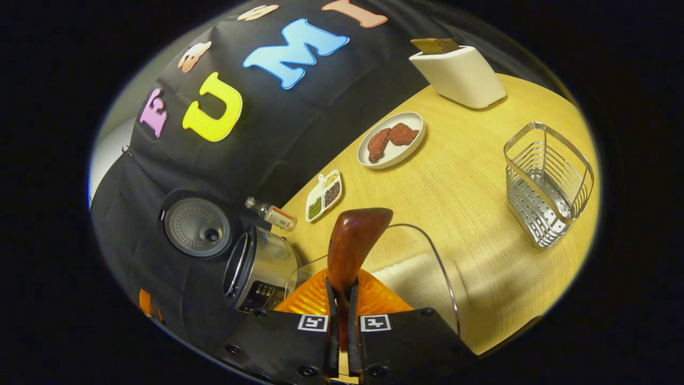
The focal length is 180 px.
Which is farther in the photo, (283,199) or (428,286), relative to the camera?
(283,199)

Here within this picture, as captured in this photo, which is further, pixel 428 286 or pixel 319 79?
pixel 319 79

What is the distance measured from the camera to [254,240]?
0.31m

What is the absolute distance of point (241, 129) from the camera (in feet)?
1.96

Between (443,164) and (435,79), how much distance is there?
10.76 inches

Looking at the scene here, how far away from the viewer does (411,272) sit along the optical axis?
8.48 inches

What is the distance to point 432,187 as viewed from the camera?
0.27m

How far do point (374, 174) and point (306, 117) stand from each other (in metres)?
0.42

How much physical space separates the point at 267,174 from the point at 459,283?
32.22 inches

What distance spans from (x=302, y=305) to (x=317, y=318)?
2.1 centimetres

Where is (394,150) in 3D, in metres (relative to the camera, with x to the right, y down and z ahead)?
(0.129, -0.132, 0.411)

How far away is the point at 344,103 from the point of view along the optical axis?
594 mm

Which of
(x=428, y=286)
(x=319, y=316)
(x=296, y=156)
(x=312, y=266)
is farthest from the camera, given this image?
(x=296, y=156)

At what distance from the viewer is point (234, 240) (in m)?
0.40

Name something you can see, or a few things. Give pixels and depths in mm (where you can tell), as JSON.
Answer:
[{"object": "white container", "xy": [459, 75]}, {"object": "rice cooker", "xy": [259, 267], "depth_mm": 266}, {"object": "dark wooden spoon", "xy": [352, 243], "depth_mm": 85}, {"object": "wooden table", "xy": [481, 160], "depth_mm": 214}, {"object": "empty metal wire holder", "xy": [550, 182]}, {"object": "small bottle", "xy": [270, 214], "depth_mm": 527}]

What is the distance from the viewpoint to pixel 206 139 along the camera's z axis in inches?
22.57

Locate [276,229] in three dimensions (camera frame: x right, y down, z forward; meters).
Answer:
(-0.313, 0.177, 0.734)

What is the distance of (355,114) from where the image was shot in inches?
24.65
